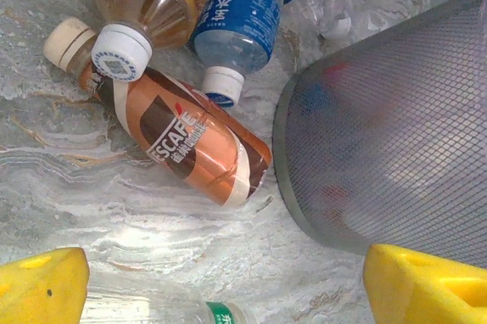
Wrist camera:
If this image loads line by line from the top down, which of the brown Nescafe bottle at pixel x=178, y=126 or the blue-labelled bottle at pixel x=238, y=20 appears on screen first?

the blue-labelled bottle

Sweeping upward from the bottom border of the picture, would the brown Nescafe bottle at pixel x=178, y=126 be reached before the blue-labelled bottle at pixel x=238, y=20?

yes

